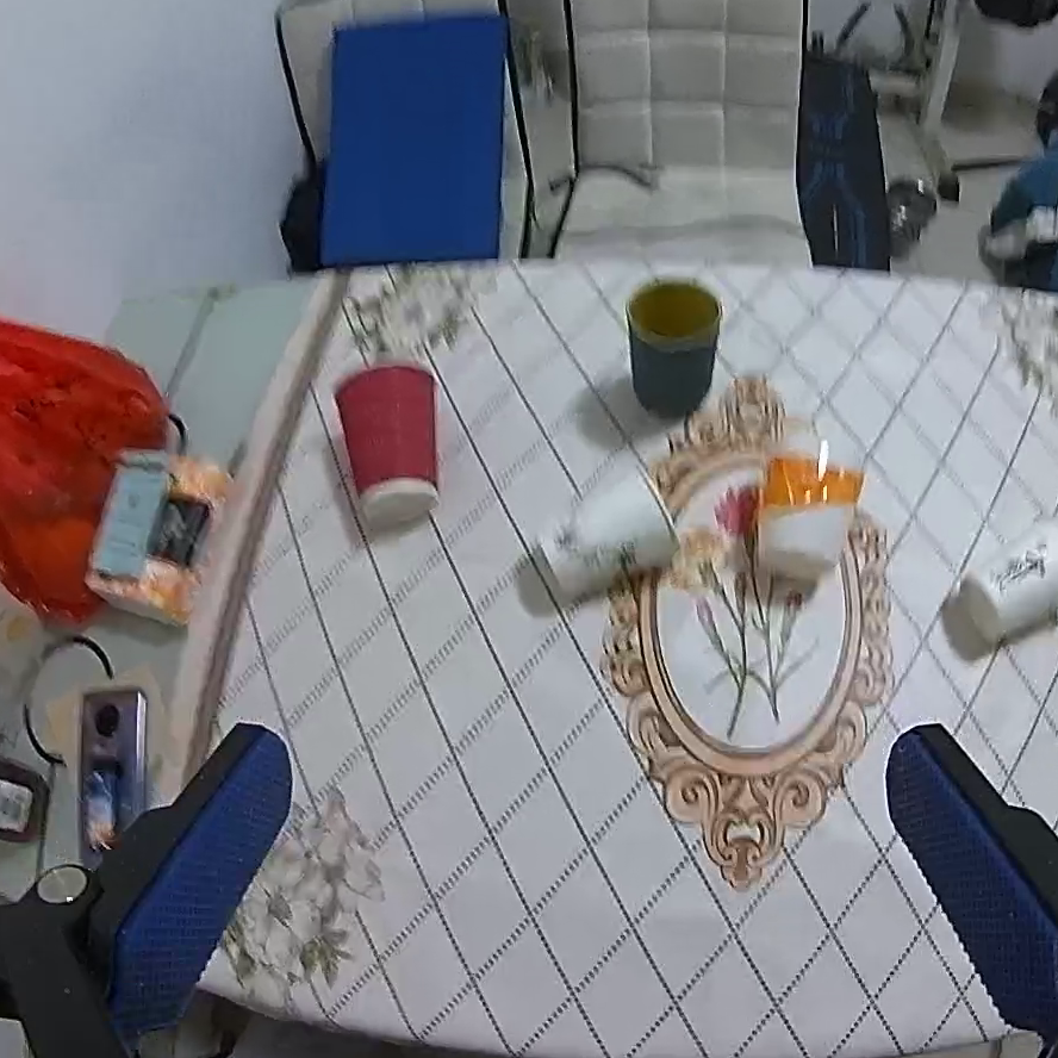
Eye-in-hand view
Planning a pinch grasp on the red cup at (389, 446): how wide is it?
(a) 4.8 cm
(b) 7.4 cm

b

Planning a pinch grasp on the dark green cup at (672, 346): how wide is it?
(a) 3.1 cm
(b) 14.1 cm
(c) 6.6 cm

c

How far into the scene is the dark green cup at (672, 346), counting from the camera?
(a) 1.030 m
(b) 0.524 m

b

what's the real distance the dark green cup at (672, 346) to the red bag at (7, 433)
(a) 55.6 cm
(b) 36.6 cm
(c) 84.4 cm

a

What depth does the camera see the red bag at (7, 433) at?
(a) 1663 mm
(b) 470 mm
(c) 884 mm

b

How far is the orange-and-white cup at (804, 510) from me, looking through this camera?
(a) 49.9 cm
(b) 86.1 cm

a

